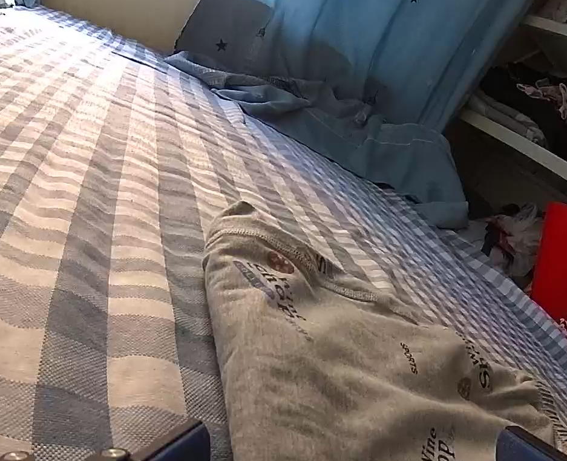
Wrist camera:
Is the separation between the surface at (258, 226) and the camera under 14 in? Yep.
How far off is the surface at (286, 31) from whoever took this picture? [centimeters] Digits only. 134.2
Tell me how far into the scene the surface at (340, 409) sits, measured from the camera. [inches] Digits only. 6.6
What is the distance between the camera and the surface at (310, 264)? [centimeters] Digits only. 27.3
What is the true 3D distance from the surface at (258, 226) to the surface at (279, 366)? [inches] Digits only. 4.5
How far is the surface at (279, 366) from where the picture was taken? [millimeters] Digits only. 167
